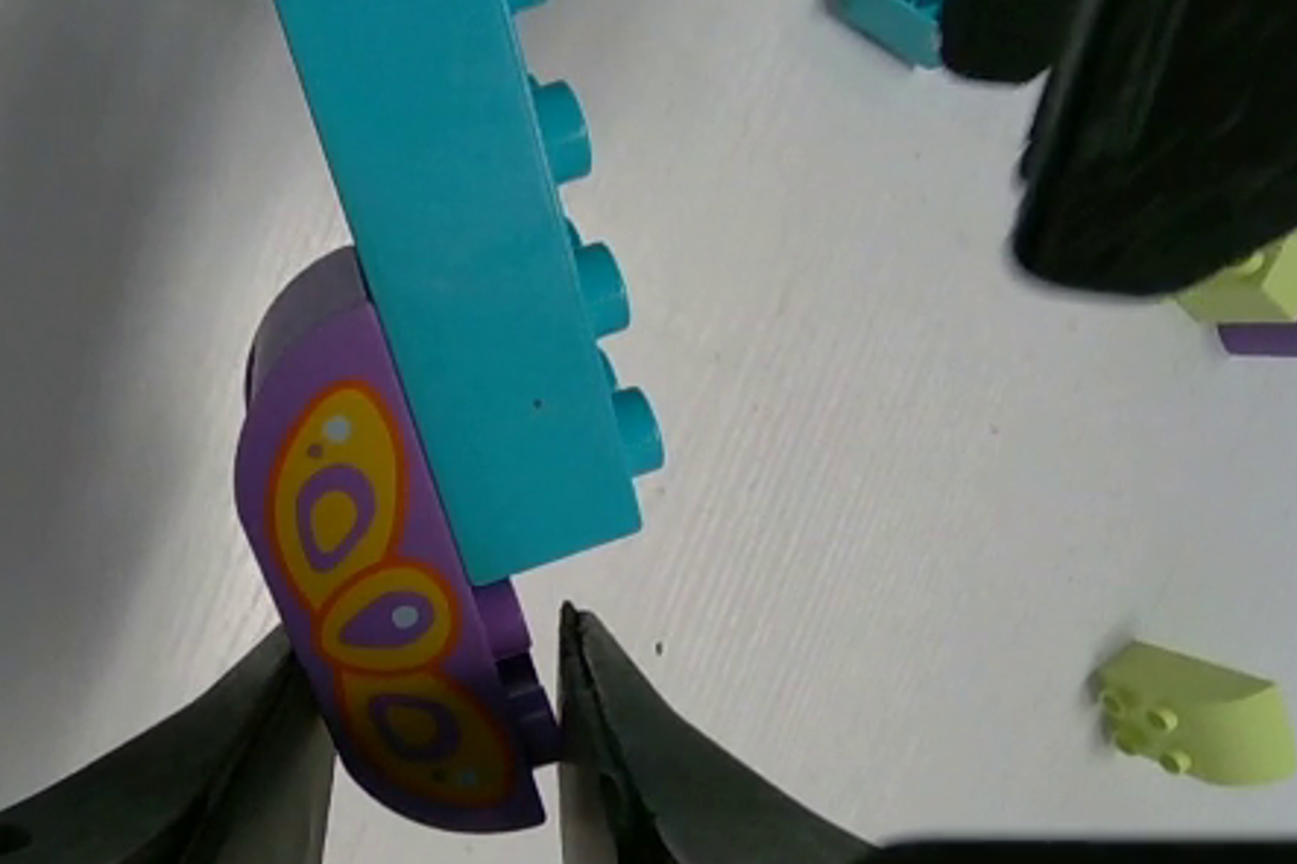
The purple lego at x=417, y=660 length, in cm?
That's around 6.1cm.

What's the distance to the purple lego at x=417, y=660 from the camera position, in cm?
It's about 11.9cm away.

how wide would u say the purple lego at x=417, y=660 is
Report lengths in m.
Just about 0.019m.

